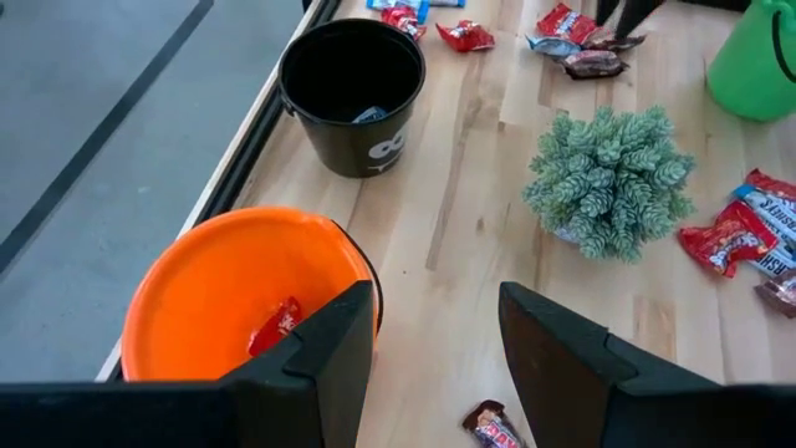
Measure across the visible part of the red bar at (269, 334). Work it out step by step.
True size ≈ 6.5 cm
Edge pixels: (250, 356), (299, 303)
Apparent size = √((299 − 250)² + (356 − 303)²) = 72 px
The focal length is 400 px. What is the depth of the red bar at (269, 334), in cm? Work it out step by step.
Distance from the camera = focal length × true size ÷ apparent size = 400 × 6.5 ÷ 72 = 36.1 cm
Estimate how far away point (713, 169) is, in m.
0.494
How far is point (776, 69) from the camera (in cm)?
44.6
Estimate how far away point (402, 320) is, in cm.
40.7
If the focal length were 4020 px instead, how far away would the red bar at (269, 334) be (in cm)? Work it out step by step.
Distance from the camera = focal length × true size ÷ apparent size = 4020 × 6.5 ÷ 72 = 362.9 cm
